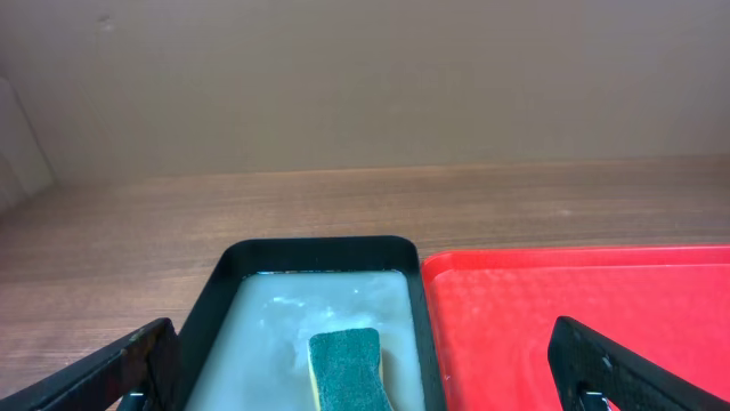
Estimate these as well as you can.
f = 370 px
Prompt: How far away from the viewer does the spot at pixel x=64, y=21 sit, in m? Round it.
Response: 0.52 metres

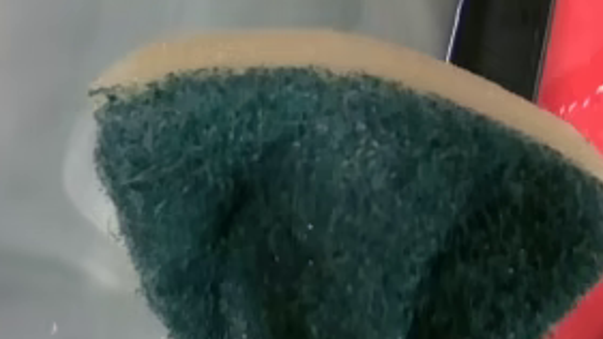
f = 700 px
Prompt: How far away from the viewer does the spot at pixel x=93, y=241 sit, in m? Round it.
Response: 0.18 metres

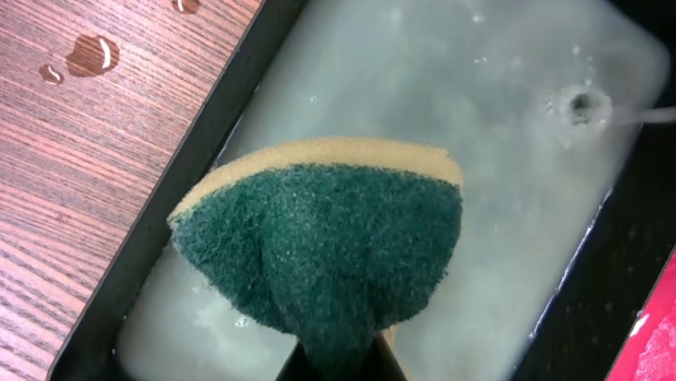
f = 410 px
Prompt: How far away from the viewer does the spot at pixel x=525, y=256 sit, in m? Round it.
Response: 0.20 metres

